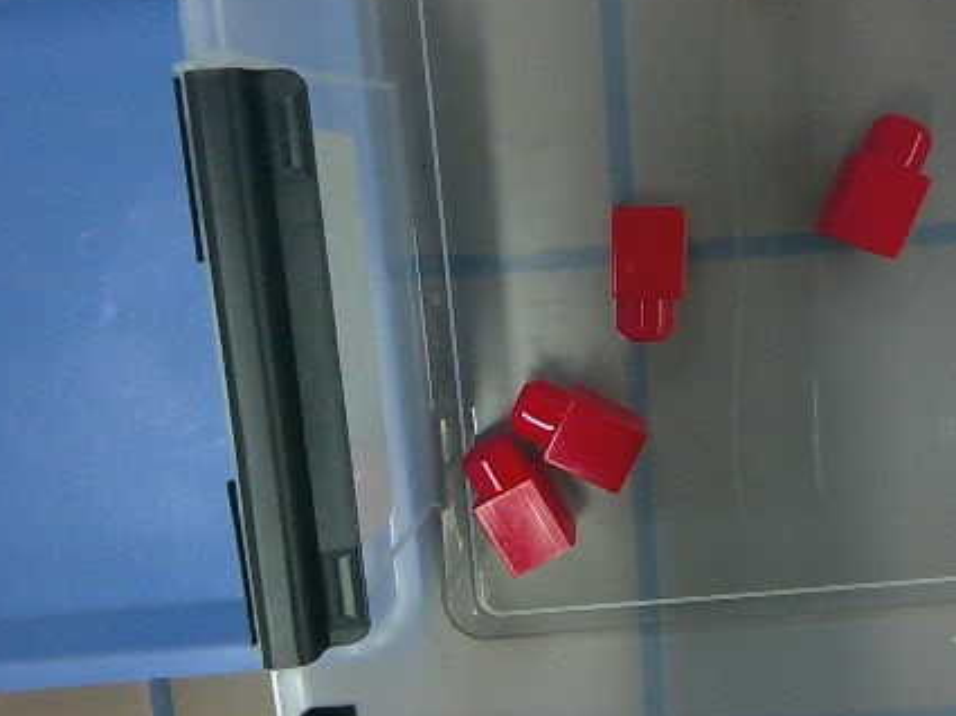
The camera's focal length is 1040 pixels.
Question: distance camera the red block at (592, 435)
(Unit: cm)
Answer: Its depth is about 44.0cm.

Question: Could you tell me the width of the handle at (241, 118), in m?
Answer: About 0.032m, judging by the image.

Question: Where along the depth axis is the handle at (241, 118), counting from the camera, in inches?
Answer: Approximately 11.3in.

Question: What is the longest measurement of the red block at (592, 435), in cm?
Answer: Estimated 5.5cm.

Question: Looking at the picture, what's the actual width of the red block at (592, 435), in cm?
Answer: I'd estimate 3.3cm.

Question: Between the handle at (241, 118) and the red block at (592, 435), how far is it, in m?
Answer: 0.206m

